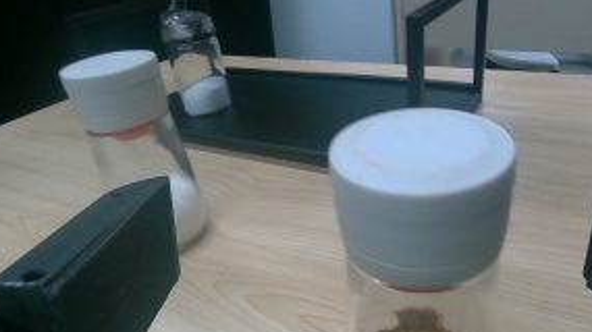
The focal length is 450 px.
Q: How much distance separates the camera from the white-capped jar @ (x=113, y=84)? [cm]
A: about 29.0cm
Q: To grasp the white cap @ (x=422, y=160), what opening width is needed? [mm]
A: about 57mm
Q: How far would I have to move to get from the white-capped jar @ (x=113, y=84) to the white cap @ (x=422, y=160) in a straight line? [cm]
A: about 22.9cm
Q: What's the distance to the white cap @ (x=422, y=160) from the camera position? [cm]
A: about 14.8cm
